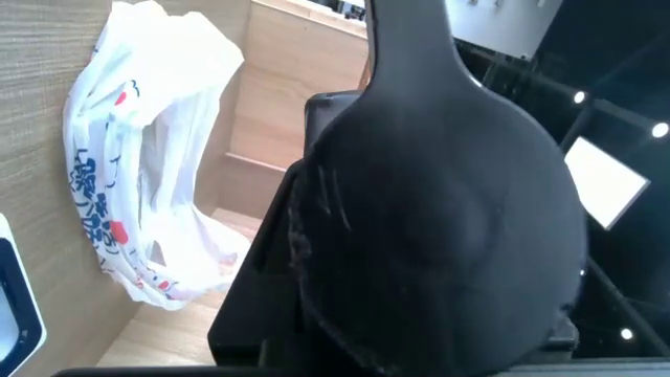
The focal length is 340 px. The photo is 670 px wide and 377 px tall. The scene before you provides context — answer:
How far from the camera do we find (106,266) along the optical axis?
40.6cm

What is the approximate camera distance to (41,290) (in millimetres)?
319

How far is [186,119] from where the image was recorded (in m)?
0.446

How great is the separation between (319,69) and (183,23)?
0.411 metres

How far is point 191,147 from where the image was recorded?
0.497m

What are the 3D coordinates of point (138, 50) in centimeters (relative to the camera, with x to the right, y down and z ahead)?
(-16.7, -11.7, 29.1)

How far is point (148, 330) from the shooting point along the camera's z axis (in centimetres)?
49.4

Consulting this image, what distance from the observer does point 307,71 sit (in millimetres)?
711

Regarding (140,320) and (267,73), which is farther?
(267,73)

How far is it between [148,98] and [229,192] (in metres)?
0.558

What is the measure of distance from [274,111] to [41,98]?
1.681 feet

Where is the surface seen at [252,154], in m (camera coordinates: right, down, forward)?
(-0.186, -0.075, 0.787)

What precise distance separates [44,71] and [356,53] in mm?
544

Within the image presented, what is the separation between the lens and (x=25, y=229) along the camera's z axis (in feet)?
0.912

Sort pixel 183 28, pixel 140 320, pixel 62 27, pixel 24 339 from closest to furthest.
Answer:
pixel 24 339, pixel 62 27, pixel 183 28, pixel 140 320

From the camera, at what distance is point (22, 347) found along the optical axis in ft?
0.677

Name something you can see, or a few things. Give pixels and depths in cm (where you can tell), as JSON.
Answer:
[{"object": "packet", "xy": [157, 94], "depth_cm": 28.8}, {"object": "bag", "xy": [146, 167]}]

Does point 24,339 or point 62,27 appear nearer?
point 24,339
